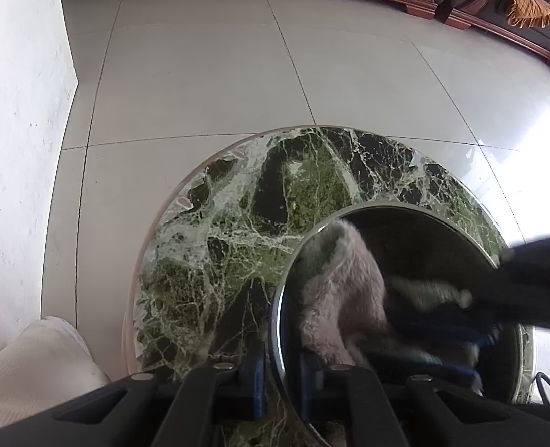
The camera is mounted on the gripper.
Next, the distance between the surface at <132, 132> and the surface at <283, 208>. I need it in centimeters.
Close to 79.9 centimeters.
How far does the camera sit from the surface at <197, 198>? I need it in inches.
Roughly 9.5 inches from the viewpoint.
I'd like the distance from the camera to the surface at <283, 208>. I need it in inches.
9.8 inches from the camera.
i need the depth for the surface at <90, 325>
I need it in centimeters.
Roughly 65.2 centimeters from the viewpoint.
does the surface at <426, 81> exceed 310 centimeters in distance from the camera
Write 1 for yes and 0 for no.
0
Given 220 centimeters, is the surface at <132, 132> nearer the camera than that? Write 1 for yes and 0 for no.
1
